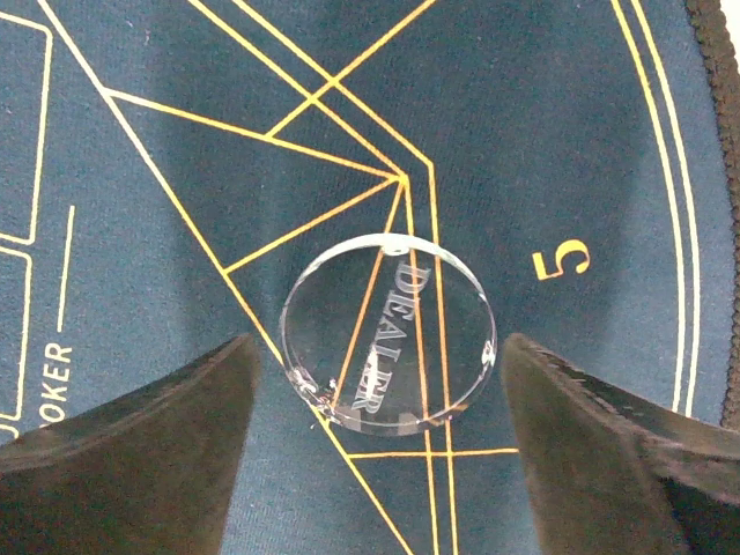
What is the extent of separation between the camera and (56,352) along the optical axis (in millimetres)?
158

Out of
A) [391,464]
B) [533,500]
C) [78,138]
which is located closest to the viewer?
[533,500]

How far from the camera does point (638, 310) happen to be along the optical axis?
0.15 meters

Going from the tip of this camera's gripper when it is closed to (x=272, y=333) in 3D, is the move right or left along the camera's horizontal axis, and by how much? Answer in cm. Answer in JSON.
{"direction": "left", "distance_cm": 3.3}

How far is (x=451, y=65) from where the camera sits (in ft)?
0.43

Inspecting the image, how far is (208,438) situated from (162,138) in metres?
0.08

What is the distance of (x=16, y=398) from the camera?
0.16 metres

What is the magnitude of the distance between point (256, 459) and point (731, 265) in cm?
16.4

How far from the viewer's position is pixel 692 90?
0.436ft

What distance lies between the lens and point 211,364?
116 mm

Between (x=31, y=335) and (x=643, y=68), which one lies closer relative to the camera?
(x=643, y=68)

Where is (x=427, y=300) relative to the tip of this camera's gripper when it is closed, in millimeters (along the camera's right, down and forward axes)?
(15, -13, 1)

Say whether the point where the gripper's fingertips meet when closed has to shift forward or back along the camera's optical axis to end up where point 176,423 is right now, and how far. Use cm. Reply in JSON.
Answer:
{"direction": "back", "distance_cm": 5.8}

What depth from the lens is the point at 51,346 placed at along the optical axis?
0.518 feet

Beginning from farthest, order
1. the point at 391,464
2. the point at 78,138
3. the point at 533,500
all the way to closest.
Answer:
the point at 391,464 > the point at 78,138 > the point at 533,500

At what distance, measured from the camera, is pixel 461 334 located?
0.15 metres

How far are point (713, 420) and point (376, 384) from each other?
11.6 centimetres

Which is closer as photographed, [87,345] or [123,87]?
[123,87]

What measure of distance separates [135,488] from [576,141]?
13.2 centimetres

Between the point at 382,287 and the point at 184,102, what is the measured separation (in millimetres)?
75

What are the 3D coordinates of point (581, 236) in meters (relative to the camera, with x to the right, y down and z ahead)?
(0.062, -0.012, 0.145)

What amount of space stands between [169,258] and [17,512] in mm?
102

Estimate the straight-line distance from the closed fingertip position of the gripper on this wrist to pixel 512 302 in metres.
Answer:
0.04

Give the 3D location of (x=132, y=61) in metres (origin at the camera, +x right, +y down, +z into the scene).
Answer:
(-0.062, -0.057, 0.132)

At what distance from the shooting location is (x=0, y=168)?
5.55 inches

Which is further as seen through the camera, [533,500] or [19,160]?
[19,160]

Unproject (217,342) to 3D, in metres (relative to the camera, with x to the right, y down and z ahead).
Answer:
(-0.048, 0.020, 0.157)
